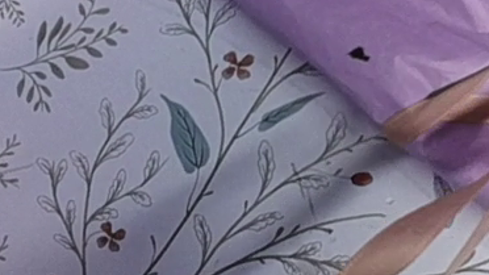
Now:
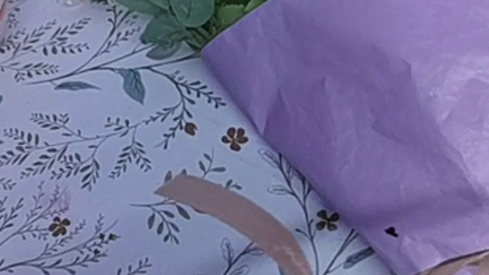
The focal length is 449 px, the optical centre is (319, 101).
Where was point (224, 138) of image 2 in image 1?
out of view
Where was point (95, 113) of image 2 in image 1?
out of view
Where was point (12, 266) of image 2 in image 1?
out of view
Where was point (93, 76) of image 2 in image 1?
out of view
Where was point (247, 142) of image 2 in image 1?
out of view
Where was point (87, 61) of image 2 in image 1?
out of view
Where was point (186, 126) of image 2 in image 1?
out of view
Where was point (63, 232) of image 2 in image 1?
out of view
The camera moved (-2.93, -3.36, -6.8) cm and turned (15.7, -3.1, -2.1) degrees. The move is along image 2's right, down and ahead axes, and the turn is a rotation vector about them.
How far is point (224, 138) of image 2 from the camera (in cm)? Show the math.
In image 1: out of view, so can't triangulate
Estimated depth ≈ 28.1 cm
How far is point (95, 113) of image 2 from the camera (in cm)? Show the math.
In image 1: out of view, so can't triangulate
Estimated depth ≈ 28.9 cm
